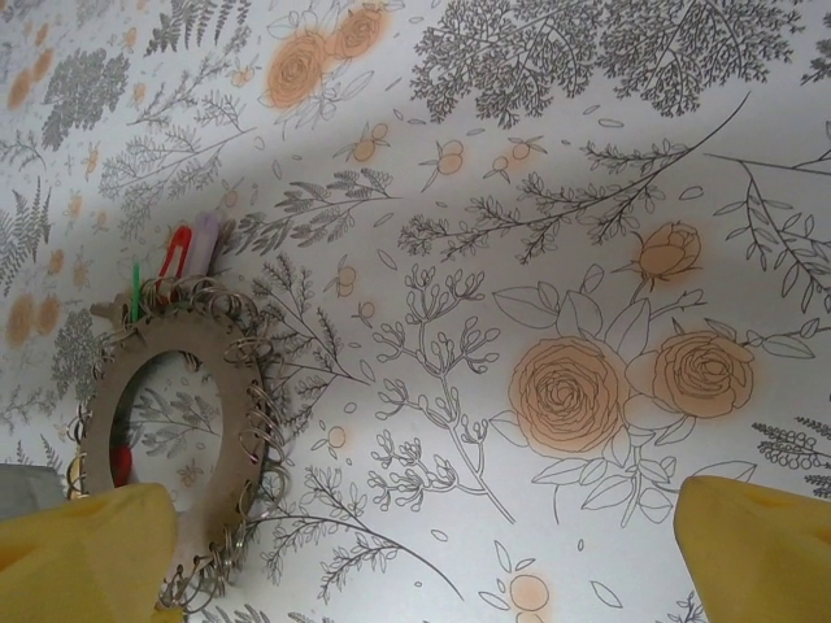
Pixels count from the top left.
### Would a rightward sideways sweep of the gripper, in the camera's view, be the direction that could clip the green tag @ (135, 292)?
no

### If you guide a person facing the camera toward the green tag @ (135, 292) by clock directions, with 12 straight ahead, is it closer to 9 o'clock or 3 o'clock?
3 o'clock

